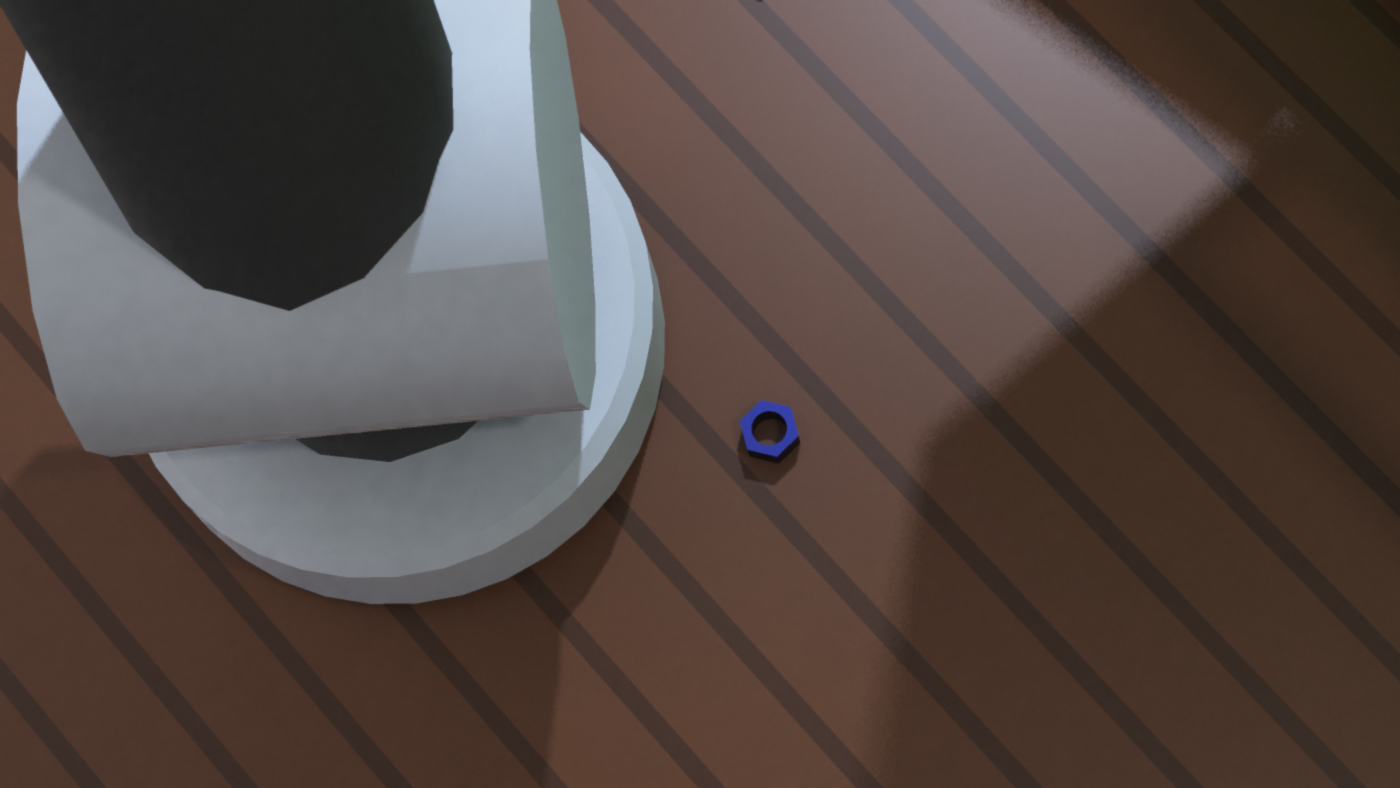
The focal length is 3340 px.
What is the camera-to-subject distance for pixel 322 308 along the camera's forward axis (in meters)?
0.685

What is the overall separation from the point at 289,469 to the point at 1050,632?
184mm

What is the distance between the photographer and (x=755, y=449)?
804 millimetres

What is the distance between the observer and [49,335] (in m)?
0.688

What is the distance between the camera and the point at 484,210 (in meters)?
0.677

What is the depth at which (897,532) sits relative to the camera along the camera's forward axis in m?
0.802

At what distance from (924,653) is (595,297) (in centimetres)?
11.5

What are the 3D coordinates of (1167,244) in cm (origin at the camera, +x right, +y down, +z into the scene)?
(11.4, -3.7, 81.6)

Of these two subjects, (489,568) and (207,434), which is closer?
(207,434)

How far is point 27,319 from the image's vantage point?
0.839m

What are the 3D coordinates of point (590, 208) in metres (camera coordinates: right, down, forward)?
(-0.026, -0.044, 0.796)

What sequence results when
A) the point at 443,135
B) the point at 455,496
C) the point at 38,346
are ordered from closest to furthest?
the point at 443,135, the point at 455,496, the point at 38,346

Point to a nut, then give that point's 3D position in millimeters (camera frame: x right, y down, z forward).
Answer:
(761, 415), at (15, 5, 808)

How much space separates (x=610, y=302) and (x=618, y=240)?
16 mm

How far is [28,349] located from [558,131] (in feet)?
0.605

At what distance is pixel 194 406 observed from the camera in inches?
27.66

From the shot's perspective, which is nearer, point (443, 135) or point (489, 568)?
point (443, 135)

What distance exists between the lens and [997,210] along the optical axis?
2.700 ft
